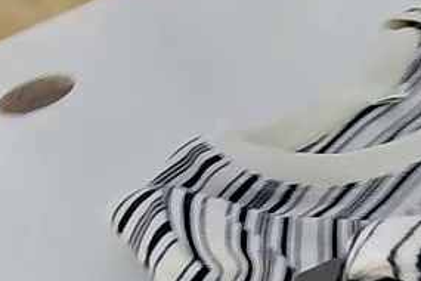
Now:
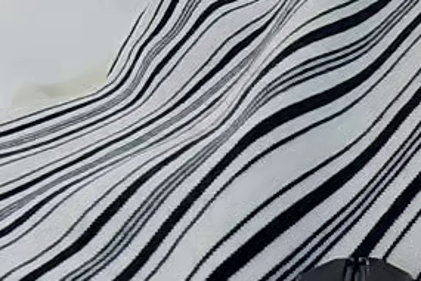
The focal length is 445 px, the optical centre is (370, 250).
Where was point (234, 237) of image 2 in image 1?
out of view
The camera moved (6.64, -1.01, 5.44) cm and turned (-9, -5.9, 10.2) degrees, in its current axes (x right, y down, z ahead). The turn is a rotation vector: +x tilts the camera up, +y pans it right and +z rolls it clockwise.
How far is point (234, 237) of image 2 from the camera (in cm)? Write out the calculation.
Same point in image 1: out of view, so can't triangulate
Estimated depth: about 11.0 cm
